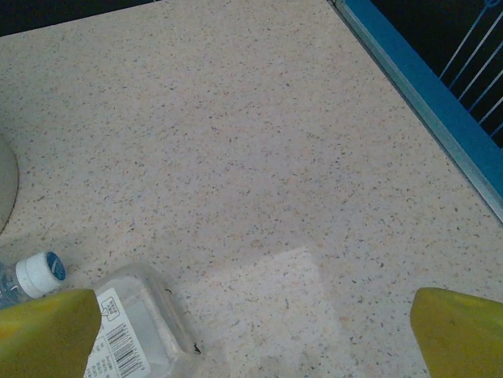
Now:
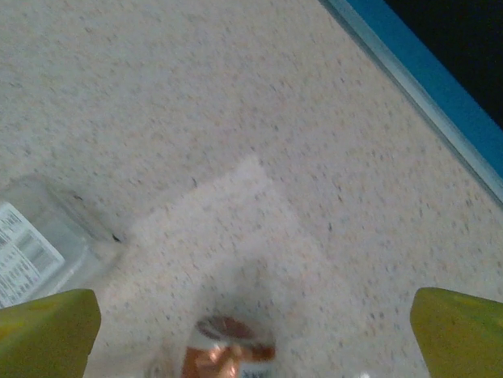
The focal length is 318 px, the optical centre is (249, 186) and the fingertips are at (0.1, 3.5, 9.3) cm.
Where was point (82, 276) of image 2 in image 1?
out of view
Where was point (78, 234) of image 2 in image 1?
[167, 339]
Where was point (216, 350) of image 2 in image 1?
out of view
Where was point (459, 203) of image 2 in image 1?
out of view
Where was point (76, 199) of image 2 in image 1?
[167, 292]
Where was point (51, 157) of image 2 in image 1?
[151, 239]
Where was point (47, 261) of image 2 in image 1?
[133, 366]
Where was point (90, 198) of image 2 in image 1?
[178, 292]
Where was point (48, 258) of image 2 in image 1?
[135, 363]
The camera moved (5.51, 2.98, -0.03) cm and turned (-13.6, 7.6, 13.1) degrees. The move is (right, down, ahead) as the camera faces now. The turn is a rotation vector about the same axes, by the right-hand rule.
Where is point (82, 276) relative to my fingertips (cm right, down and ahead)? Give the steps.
In image 1: out of view, so can't triangulate
Depth ≈ 21.0 cm
Right of the camera ≈ -11.2 cm
Down from the camera ≈ 6.0 cm
Offset = (right, down, depth) - fingertips = (-11.2, 6.0, 21.0) - (0.1, 3.5, 9.3) = (-11.3, 2.5, 11.7) cm
Would the fingertips close on that exact spot? no
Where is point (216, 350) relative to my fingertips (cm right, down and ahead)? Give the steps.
In image 1: out of view, so can't triangulate
Depth ≈ 18.1 cm
Right of the camera = (x - centre x) * depth / focal length = (216 - 249) * 18.1 / 318 = -1.9 cm
Down from the camera = (y - centre y) * depth / focal length = (350 - 186) * 18.1 / 318 = 9.3 cm
Offset = (right, down, depth) - fingertips = (-1.9, 9.3, 18.1) - (0.1, 3.5, 9.3) = (-2.0, 5.8, 8.8) cm
Would the fingertips close on that exact spot? no
